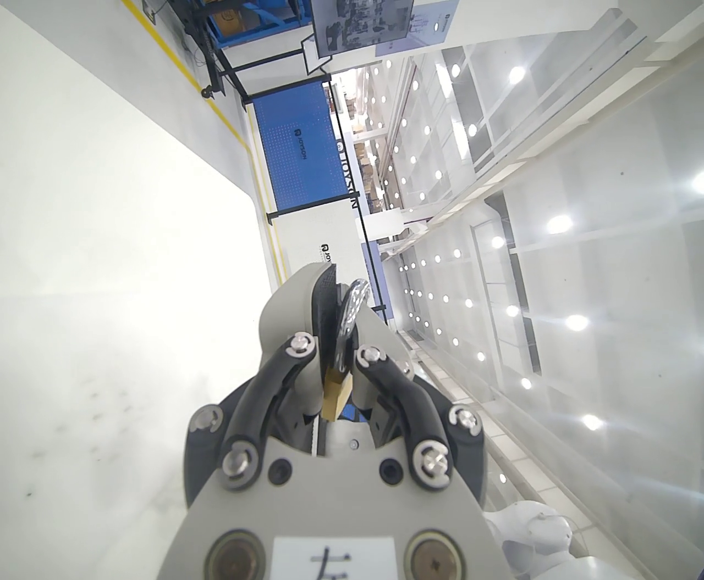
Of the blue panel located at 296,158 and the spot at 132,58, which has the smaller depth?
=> the spot at 132,58
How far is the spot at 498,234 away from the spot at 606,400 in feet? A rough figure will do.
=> 14 ft
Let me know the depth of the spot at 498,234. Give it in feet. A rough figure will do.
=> 22 ft
